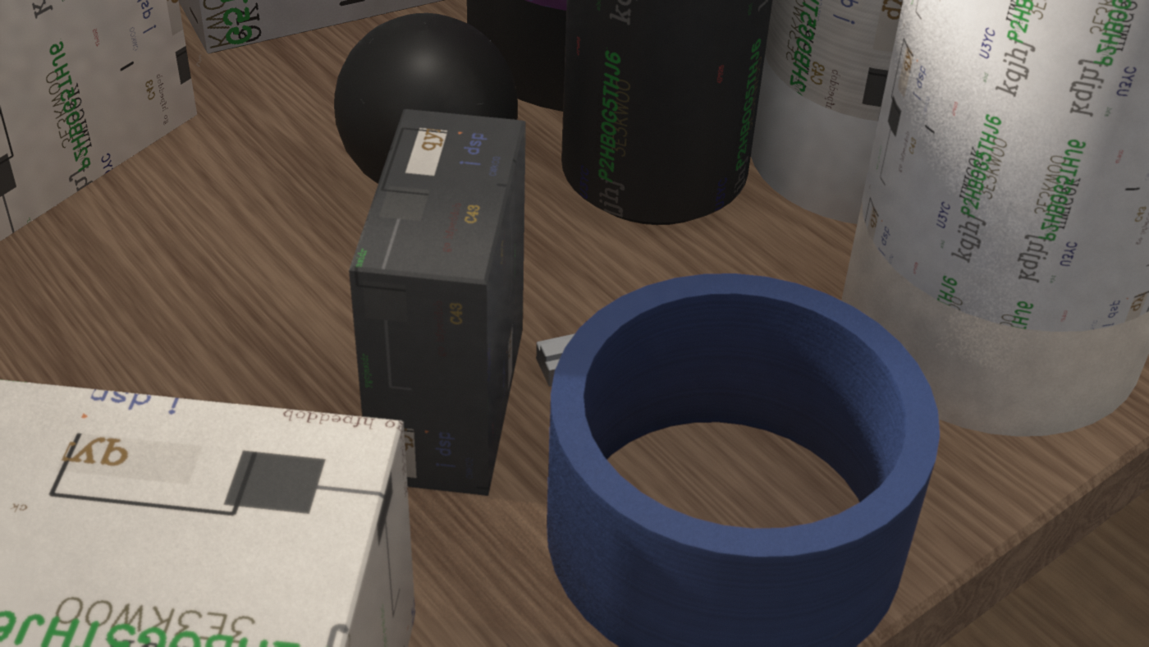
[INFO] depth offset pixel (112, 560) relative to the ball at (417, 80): -0.154 m
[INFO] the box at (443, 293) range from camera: 0.354 m
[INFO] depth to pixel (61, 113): 0.467 m
